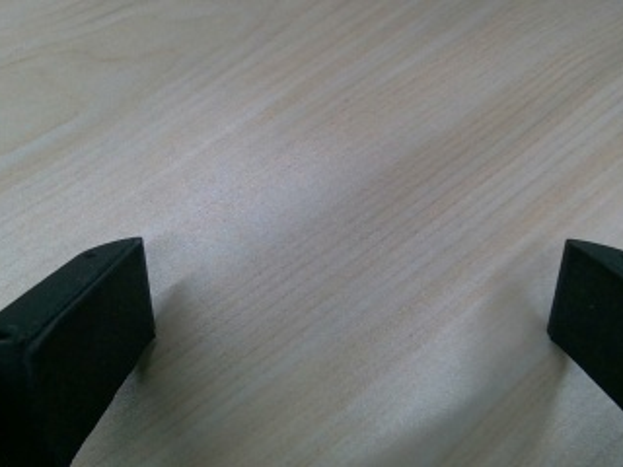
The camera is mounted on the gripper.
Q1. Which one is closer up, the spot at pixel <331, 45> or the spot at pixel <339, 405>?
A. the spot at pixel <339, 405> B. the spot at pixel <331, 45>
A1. A

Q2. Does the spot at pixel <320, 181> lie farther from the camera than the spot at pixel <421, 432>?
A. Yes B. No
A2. A

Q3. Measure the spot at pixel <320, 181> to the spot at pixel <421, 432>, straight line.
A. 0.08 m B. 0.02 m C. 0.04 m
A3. A

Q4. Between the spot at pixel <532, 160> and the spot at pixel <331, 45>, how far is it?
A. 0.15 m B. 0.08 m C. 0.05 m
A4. B

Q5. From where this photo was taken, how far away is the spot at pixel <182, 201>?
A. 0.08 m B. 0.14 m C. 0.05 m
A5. B

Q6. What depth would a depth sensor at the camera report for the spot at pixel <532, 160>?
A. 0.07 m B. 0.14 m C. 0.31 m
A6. B

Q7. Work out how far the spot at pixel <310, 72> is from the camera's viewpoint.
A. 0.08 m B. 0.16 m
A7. B

